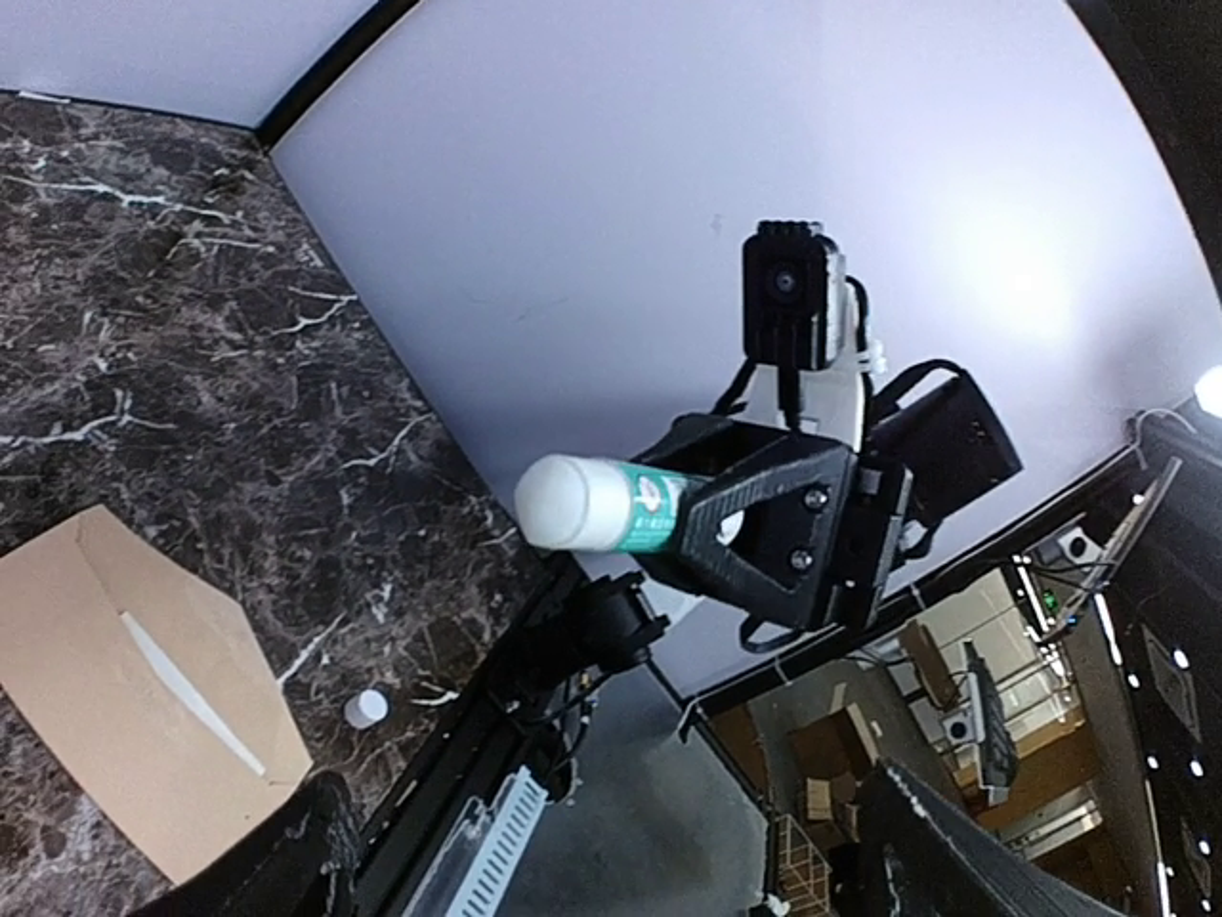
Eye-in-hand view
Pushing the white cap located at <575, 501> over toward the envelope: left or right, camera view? left
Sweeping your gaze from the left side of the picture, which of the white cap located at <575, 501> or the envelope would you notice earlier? the envelope
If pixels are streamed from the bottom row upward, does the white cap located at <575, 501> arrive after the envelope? yes
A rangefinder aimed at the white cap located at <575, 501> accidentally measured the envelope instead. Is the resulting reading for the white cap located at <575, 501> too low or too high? too high
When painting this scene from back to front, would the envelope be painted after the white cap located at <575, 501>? no
